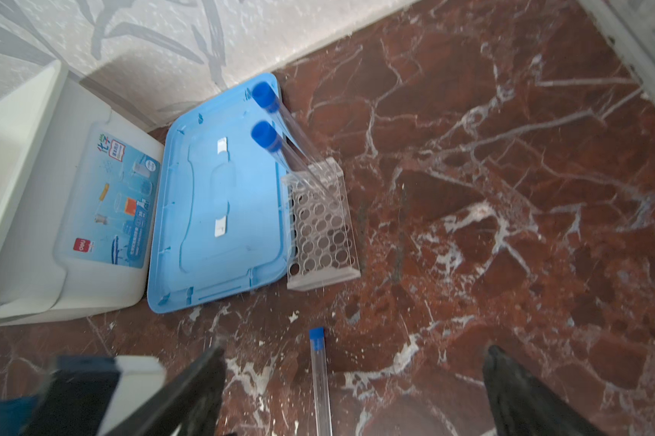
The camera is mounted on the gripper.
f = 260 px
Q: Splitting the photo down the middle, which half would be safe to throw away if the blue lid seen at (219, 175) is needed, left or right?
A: right
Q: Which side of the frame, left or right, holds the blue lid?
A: left
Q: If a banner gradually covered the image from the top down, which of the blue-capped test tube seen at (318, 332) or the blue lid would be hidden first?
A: the blue lid
